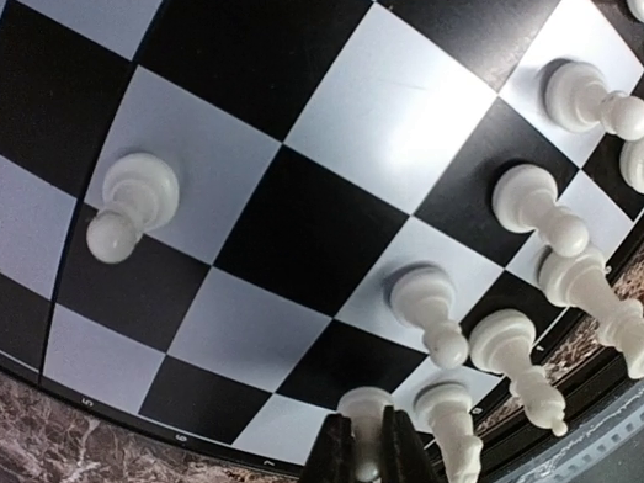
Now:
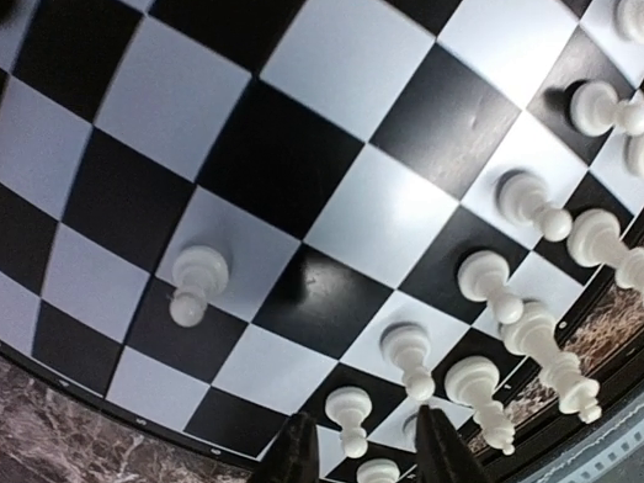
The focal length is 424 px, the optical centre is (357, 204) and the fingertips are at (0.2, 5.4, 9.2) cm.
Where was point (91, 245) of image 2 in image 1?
[2, 162]
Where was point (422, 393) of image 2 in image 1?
[457, 355]
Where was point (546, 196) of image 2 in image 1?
[606, 89]
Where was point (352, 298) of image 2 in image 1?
[351, 229]
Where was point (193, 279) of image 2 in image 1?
[126, 196]
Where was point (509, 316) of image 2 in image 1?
[573, 245]
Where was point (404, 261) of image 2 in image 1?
[424, 175]
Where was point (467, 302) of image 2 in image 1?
[505, 234]
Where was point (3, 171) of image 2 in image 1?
out of view
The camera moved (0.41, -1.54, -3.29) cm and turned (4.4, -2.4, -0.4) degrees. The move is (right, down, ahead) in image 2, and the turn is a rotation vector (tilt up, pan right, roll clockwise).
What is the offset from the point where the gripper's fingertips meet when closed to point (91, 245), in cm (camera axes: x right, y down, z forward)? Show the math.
Match in image 1: (2, 162)
Lens distortion: too large to triangulate
Depth ≈ 10.5 cm
Right of the camera ≈ -7.6 cm
Down from the camera ≈ 1.2 cm
Offset = (right, down, depth) − fingertips = (-7.6, 1.2, 10.5) − (0.2, 5.4, 9.2) = (-7.8, -4.2, 1.3) cm
If I closed now, would that point be between the fingertips? no
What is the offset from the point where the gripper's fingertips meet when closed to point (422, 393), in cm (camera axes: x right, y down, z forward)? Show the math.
Match in image 1: (457, 355)
Lens distortion: large, but it mostly cancels out here
With the camera's turn undone = (457, 355) rotated by (-4.4, 2.4, 0.4) degrees = (478, 396)
Shift in x = 478 − 422 = 56 px
Pixels from centre = 478 − 357 = 121 px
Depth = (focal length × move right − pixels from centre × move ahead) / shift = (424 × 0.41 − 121 × (-3.29)) / 56 = (173.84 − (-398.09)) / 56 = 571.93 / 56 = 10.2 cm
Right of the camera ≈ 1.7 cm
Down from the camera ≈ 4.9 cm
Offset = (right, down, depth) − fingertips = (1.7, 4.9, 10.2) − (0.2, 5.4, 9.2) = (1.5, -0.5, 1.0) cm
If I closed now, would that point be between the fingertips? maybe
